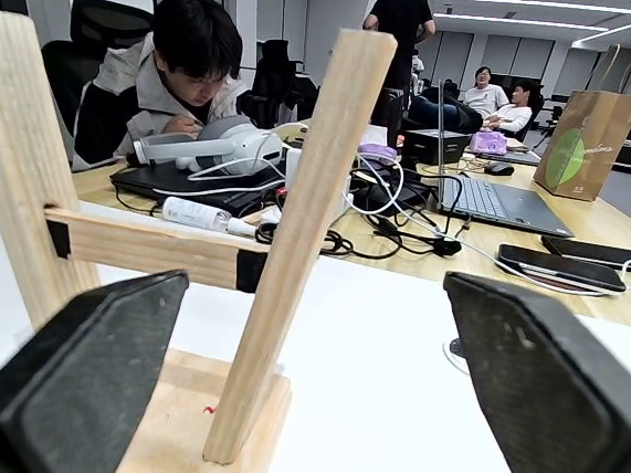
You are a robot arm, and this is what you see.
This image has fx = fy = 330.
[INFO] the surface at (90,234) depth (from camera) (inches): 6.8
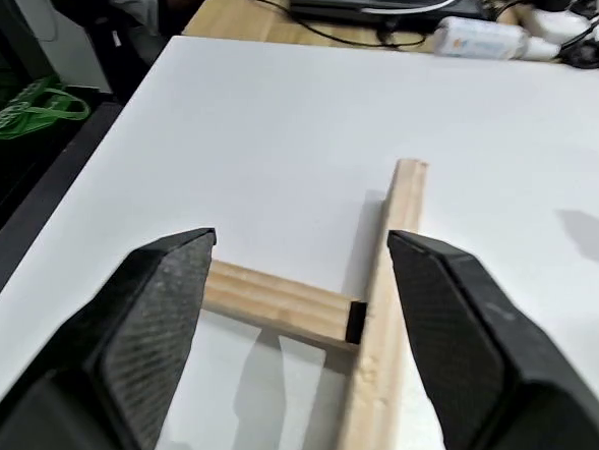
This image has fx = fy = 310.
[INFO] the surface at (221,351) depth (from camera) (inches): 6.6
